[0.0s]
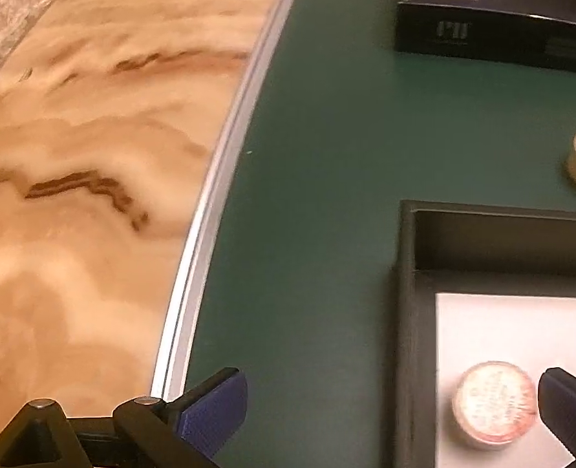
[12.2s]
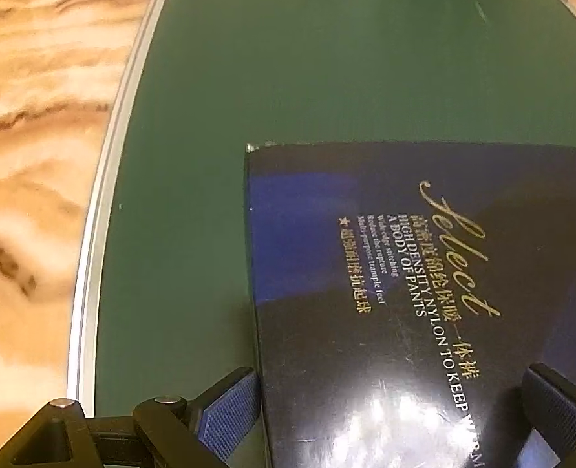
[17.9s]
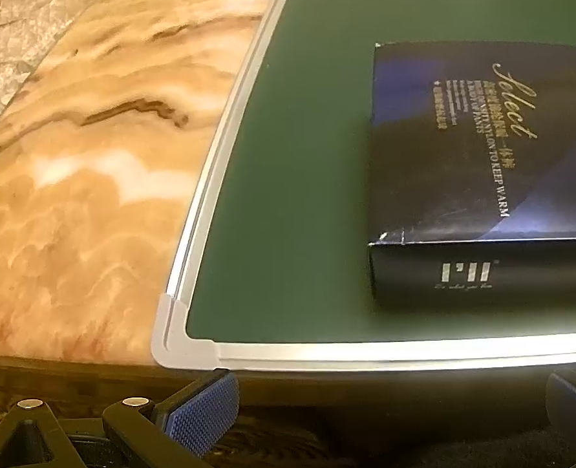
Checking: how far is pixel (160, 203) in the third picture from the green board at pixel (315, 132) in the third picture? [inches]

5.0

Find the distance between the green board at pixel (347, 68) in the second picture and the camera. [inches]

17.0

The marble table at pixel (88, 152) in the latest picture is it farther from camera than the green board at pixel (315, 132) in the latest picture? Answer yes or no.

Yes.

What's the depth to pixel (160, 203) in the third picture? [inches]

14.0

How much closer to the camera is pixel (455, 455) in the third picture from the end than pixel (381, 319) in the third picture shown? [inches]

1.7

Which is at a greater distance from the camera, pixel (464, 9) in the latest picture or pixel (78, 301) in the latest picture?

pixel (464, 9) in the latest picture

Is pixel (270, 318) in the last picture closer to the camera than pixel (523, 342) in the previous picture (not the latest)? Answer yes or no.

No.

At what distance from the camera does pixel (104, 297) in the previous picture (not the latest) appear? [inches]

11.7

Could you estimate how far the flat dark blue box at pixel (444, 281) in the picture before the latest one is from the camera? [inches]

6.3

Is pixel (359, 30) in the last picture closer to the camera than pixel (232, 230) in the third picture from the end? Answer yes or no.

No.

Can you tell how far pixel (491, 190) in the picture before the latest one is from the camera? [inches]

7.5

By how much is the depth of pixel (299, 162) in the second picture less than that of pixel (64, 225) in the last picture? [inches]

6.7

